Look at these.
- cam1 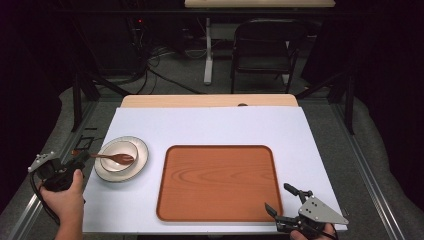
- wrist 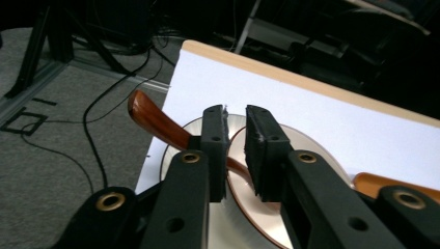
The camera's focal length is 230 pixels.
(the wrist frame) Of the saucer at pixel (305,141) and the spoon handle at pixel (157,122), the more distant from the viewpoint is the saucer.
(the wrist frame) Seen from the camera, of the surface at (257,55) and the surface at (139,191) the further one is the surface at (257,55).
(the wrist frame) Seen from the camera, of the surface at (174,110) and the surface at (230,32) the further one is the surface at (230,32).
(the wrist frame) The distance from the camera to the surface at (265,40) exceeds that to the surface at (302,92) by 122.8 centimeters.
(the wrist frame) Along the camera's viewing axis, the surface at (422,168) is 38.2 centimeters out.
